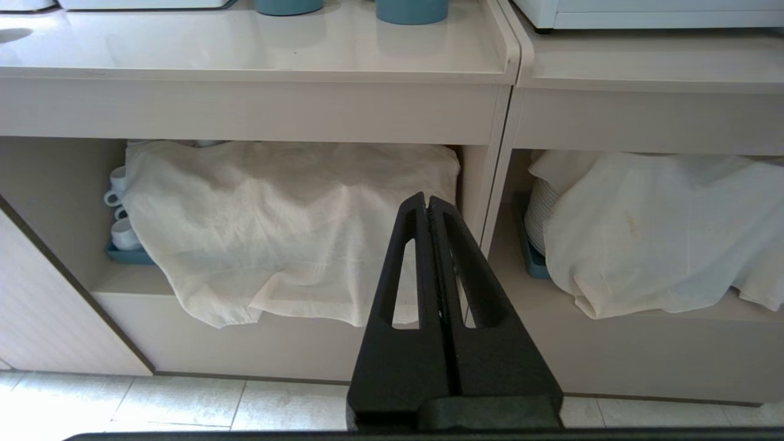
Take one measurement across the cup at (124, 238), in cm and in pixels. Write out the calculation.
Real size ≈ 7.2 cm
Edge pixels: (116, 221), (130, 251)
Apparent size = √((130 − 116)² + (251 − 221)²) = 33 px
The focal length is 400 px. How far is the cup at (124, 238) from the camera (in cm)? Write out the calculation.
Distance = focal length × real size ÷ apparent size = 400 × 7.2 ÷ 33 = 87.3 cm
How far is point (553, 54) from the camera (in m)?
0.526
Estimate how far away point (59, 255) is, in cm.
78.8
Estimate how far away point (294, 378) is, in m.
1.108
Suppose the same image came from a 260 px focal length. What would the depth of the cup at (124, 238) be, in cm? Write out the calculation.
Distance = focal length × real size ÷ apparent size = 260 × 7.2 ÷ 33 = 56.7 cm
